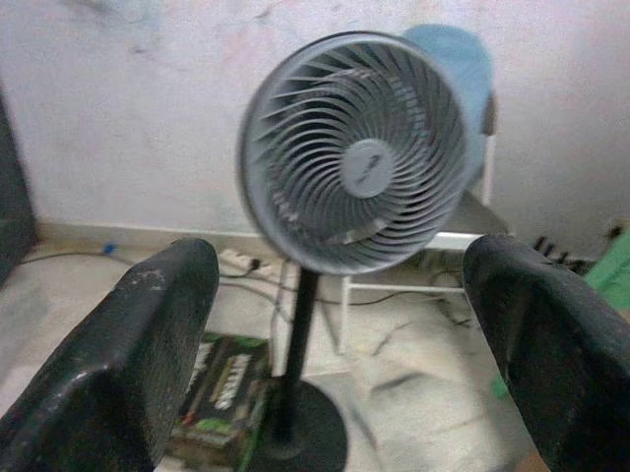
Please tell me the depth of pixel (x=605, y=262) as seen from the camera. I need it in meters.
About 0.790 m.
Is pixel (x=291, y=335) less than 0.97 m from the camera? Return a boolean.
True
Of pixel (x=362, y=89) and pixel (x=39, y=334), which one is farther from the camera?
Pixel (x=39, y=334).
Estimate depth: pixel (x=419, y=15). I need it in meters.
About 1.024 m.
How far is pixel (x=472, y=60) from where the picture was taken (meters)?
About 1.010 m.
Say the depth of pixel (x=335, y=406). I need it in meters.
About 0.910 m.
